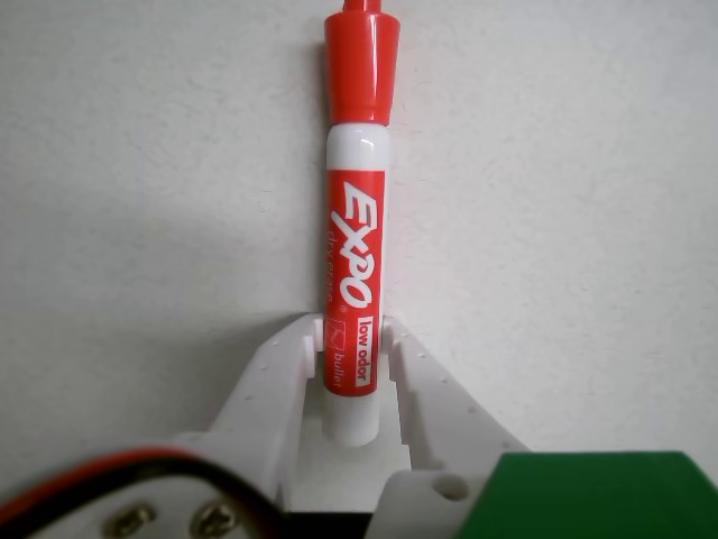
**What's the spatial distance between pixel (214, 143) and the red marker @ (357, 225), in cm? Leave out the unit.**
5.1

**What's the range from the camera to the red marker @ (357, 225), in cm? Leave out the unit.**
11.0

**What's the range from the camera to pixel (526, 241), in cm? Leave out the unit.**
12.5

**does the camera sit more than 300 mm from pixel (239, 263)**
no

